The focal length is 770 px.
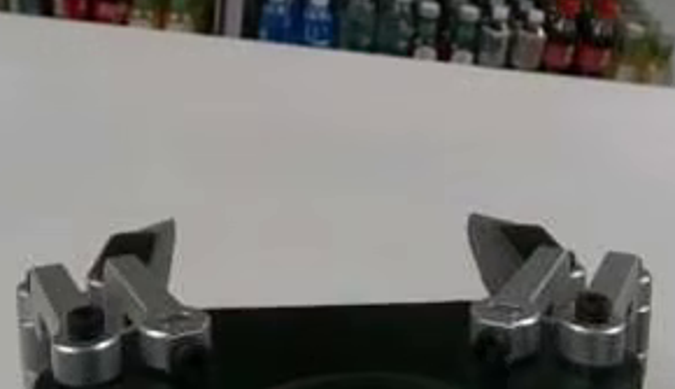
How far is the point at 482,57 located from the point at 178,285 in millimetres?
1271

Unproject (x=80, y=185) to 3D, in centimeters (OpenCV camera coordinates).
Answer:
(-14.8, -0.6, 44.5)

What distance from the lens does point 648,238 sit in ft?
1.576

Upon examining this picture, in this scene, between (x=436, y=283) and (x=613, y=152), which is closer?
(x=436, y=283)

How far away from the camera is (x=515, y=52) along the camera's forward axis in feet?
5.126

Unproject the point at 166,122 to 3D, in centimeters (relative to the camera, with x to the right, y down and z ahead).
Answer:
(-11.5, -4.9, 51.9)

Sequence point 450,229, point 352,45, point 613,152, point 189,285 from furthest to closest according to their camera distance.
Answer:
point 352,45 > point 613,152 > point 450,229 > point 189,285

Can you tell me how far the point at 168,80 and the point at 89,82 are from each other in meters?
0.056

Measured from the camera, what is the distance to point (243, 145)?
1.658 ft

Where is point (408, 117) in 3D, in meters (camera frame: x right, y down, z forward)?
(0.053, -0.058, 0.574)

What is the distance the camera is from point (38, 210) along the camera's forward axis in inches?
16.51

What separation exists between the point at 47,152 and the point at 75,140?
2.0cm

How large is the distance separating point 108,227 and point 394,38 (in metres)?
1.156

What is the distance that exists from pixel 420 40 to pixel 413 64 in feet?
2.947

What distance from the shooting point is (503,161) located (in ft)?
1.757

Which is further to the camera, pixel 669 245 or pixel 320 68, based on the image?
pixel 320 68

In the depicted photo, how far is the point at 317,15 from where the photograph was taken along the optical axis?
4.797 feet

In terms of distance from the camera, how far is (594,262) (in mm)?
451

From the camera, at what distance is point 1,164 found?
1.476 feet

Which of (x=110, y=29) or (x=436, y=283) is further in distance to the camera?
(x=110, y=29)

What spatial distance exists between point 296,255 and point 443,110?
22.2 centimetres

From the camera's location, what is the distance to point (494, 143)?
557 millimetres

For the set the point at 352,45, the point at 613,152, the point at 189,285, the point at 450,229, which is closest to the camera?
the point at 189,285
